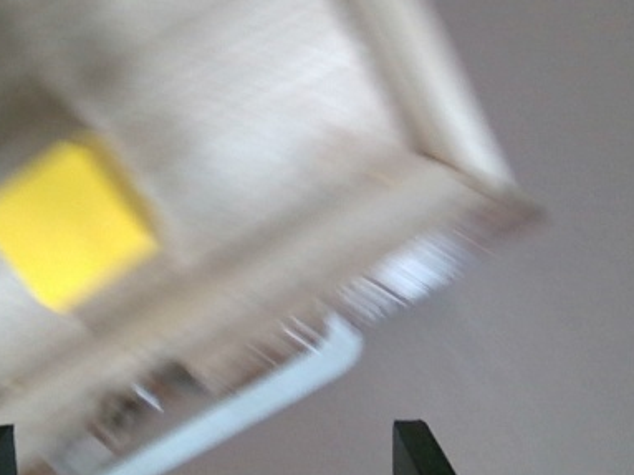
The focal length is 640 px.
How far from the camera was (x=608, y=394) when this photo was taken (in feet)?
1.573

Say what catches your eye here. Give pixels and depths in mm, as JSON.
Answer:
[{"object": "white handle", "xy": [211, 414], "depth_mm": 283}, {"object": "pale drawer", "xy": [262, 50], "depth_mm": 274}]

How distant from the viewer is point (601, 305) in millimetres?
464

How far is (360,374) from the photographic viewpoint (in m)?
0.447

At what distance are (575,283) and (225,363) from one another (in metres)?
0.298

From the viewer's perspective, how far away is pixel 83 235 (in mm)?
239

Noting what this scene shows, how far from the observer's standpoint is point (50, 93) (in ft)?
0.862

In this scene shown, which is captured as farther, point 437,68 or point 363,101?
point 363,101

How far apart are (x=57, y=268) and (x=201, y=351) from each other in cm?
6.5

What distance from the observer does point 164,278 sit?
292 millimetres

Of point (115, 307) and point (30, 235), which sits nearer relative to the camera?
point (30, 235)

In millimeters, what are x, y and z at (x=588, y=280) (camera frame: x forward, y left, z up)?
(458, -183, -29)

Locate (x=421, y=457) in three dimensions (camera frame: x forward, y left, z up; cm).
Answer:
(13.5, -2.1, -4.4)

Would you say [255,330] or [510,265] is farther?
[510,265]

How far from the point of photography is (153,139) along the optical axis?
0.275 meters

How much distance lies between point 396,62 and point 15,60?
0.162 metres

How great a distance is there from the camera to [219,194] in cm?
28.6

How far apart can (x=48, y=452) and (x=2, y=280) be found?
8.1 centimetres
